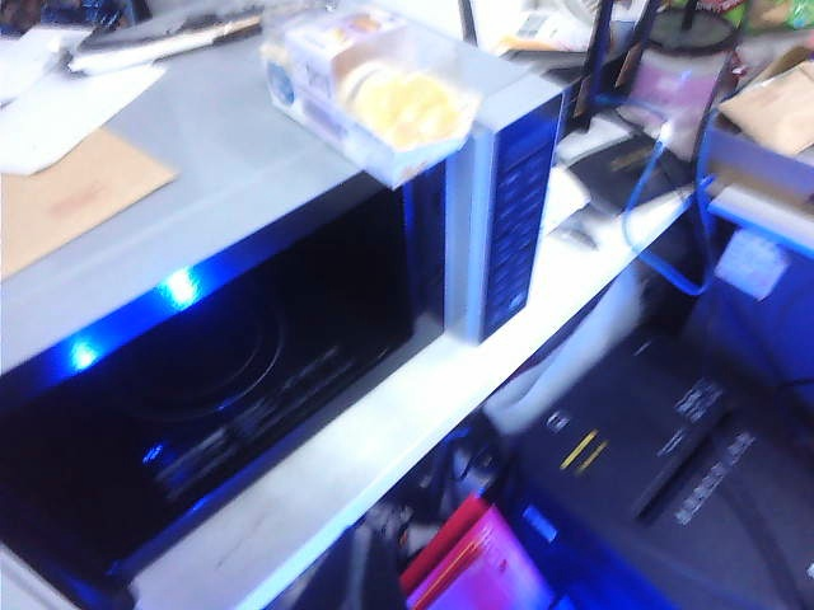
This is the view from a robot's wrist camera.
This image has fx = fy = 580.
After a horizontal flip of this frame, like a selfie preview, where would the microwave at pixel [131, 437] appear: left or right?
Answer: right
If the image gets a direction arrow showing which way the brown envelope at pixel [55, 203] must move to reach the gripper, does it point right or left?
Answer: right
